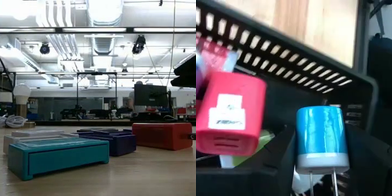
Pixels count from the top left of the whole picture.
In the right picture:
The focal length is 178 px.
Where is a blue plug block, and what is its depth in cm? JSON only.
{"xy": [320, 136], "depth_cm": 9.4}
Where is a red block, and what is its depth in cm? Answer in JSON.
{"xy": [227, 120], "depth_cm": 8.8}
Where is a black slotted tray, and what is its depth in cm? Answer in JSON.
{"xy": [309, 71], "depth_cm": 13.8}
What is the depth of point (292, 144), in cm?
8.3
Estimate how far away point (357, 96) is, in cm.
15.1
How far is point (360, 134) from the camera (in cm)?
9.0
